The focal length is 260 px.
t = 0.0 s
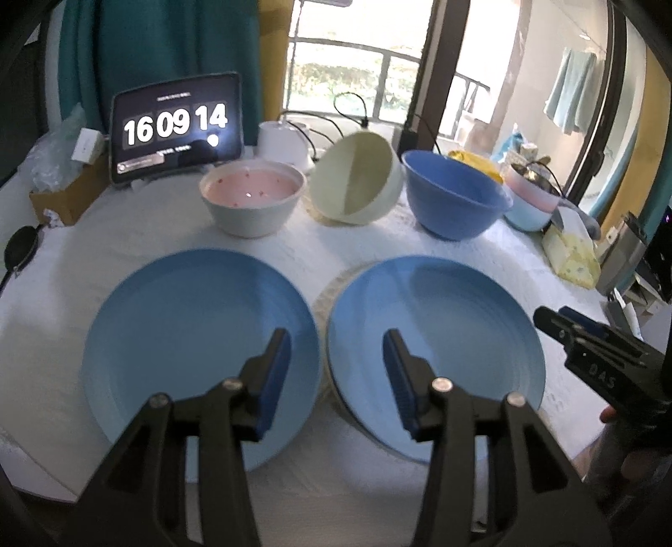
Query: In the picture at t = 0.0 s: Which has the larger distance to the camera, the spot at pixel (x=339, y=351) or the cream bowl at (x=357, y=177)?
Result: The cream bowl at (x=357, y=177)
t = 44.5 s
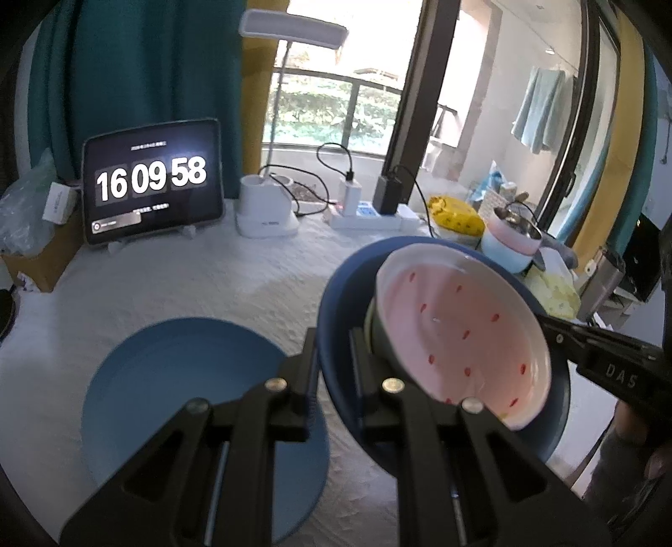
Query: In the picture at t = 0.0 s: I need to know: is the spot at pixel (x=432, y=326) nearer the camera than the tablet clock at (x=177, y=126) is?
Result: Yes
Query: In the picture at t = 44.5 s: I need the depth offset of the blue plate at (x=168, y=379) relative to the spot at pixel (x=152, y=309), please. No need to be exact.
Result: -6 centimetres
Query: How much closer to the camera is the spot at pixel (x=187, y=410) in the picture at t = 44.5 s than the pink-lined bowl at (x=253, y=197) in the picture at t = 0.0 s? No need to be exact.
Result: 26 centimetres
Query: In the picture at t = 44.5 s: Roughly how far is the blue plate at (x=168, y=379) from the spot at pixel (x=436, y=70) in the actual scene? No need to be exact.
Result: 73 centimetres
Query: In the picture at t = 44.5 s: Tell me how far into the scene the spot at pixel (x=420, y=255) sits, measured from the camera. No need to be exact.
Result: 16 centimetres
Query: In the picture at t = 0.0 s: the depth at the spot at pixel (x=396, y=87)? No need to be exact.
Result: 162 centimetres
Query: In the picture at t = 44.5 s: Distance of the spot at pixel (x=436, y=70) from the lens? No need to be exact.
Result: 44 centimetres
